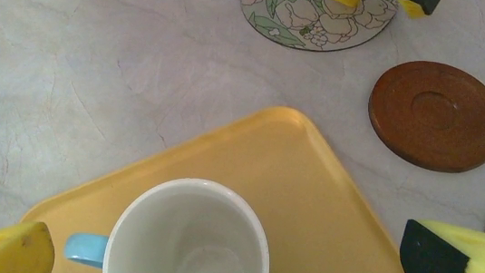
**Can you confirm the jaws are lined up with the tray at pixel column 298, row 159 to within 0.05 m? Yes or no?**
No

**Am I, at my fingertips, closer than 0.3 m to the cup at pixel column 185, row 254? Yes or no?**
Yes

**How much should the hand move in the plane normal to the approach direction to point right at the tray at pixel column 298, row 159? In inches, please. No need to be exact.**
The in-plane displacement from the gripper axis to the tray at pixel column 298, row 159 amounts to 3 in right and 4 in down.

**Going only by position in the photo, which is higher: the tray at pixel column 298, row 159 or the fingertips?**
The tray at pixel column 298, row 159 is higher in the photo.

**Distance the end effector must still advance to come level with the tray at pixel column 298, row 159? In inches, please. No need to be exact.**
The approach-axis offset between the TCP and the tray at pixel column 298, row 159 is 7 in.

